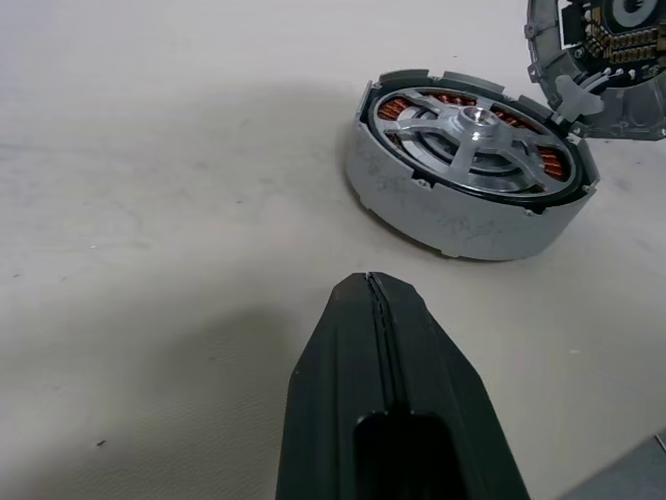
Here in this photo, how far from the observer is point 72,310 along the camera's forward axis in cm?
11.5

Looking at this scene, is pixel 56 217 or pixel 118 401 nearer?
pixel 118 401

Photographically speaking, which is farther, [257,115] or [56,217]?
[257,115]

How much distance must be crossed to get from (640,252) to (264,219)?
0.538ft

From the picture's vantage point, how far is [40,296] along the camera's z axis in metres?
0.12

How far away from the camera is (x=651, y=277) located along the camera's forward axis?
169 millimetres

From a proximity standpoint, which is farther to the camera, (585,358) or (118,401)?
(585,358)

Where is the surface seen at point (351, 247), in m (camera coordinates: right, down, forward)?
(0.007, -0.001, 0.152)

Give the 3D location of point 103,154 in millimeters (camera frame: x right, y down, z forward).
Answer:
(-91, -38, 162)

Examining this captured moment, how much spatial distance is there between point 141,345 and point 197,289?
23 millimetres

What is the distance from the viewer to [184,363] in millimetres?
111

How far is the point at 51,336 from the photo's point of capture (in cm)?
10.9

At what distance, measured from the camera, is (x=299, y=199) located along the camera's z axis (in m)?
0.16

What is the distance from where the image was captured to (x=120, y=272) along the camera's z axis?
127mm

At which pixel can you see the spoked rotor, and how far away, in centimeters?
(475, 123), 16.0 centimeters

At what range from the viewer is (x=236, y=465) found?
97 mm

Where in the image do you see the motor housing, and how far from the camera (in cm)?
(468, 173), 14.7 cm

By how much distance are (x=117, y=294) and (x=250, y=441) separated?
0.195 ft
